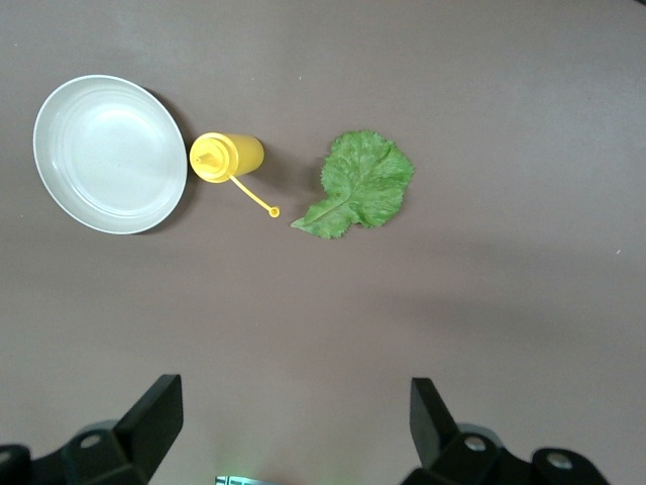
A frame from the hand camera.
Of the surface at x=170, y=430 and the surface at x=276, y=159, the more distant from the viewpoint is the surface at x=276, y=159.
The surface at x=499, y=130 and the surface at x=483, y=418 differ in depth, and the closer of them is the surface at x=499, y=130.
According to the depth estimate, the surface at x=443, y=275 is 21 inches from the camera.
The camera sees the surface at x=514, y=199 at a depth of 20 inches.
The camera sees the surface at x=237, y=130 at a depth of 20 inches.
